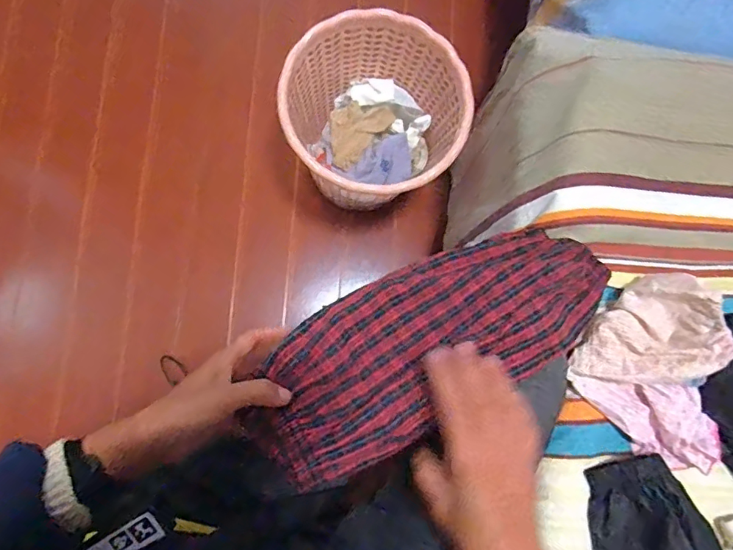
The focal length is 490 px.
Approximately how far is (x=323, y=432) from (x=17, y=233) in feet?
2.781

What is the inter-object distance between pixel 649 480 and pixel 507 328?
0.207 m

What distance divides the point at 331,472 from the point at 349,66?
0.642m

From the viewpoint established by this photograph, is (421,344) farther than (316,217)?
No

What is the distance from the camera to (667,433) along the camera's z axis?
49.5 centimetres

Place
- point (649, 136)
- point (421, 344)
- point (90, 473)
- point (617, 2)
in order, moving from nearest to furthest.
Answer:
point (90, 473) → point (421, 344) → point (649, 136) → point (617, 2)

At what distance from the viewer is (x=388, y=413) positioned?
1.339 ft

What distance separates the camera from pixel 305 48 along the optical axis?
2.296ft

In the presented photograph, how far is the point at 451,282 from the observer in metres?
0.459

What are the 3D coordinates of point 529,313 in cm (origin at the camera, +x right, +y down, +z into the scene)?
(14.9, 3.5, 45.6)

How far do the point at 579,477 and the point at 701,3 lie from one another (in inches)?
22.86

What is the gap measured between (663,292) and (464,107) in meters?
0.369

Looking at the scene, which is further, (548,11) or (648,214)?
(548,11)

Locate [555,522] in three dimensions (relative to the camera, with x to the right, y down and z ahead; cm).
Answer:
(19.2, 25.1, 50.6)

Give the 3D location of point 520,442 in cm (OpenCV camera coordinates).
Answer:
(11.8, 12.9, 38.2)

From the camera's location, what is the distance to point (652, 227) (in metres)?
0.579

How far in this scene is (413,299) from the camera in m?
0.451

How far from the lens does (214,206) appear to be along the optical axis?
93.7cm

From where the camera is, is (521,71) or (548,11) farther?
(548,11)

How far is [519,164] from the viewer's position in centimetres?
60.1

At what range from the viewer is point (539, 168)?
58.0cm

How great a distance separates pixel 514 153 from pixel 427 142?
0.238 metres

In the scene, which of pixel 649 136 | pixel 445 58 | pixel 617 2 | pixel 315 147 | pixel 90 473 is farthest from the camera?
pixel 315 147
